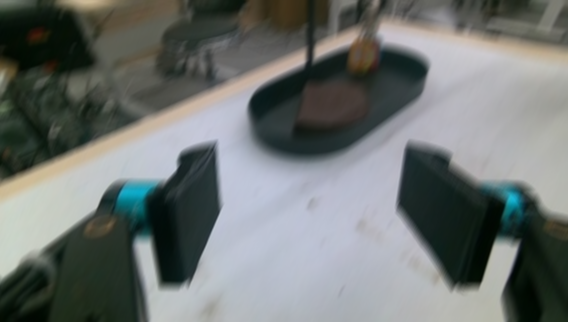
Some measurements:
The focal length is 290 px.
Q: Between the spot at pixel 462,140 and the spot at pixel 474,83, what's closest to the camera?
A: the spot at pixel 462,140
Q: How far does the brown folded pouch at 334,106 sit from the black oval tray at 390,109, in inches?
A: about 2.9 in
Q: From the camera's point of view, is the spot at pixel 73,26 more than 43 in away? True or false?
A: true
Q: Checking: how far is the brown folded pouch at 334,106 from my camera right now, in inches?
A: about 14.2 in
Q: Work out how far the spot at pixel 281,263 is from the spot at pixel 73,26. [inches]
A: about 103.5 in
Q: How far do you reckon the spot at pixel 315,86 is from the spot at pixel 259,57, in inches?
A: about 75.8 in
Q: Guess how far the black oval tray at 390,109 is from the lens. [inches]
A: about 14.5 in
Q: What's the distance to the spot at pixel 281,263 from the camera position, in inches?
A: about 9.4 in
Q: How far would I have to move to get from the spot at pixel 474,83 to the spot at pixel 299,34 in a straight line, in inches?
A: about 90.3 in
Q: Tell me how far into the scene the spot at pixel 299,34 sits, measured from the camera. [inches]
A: about 98.5 in
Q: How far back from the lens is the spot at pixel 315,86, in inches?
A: about 15.8 in
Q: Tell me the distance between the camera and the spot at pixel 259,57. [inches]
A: about 86.2 in
